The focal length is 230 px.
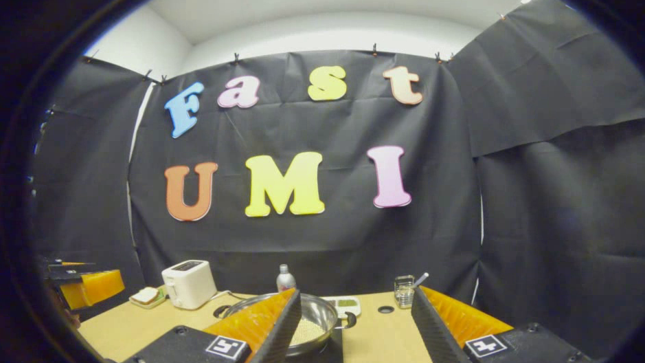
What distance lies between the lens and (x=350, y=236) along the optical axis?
0.899 metres

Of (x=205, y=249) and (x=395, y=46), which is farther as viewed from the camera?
(x=395, y=46)

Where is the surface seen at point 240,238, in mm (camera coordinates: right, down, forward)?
(-384, 282, 937)

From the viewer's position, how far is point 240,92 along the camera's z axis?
3.607 ft

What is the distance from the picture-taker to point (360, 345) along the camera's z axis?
0.386 metres

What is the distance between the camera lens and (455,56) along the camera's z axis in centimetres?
97.2

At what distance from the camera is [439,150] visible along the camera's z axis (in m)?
0.931

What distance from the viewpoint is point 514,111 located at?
0.582 metres

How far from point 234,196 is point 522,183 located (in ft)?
4.011

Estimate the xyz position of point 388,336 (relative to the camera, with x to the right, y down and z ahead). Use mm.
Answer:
(154, 444, 409)

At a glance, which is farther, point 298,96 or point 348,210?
point 298,96

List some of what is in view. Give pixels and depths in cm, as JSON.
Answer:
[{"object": "pot", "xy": [318, 317], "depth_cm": 44.8}, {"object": "small dish", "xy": [345, 305], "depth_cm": 62.4}]

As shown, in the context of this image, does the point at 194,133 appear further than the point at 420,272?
Yes

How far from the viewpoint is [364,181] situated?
0.946 metres

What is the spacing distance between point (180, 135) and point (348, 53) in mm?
1129

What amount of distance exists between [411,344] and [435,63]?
1.579 m

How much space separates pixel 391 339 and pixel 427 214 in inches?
25.28

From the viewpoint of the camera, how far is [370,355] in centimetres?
33.8
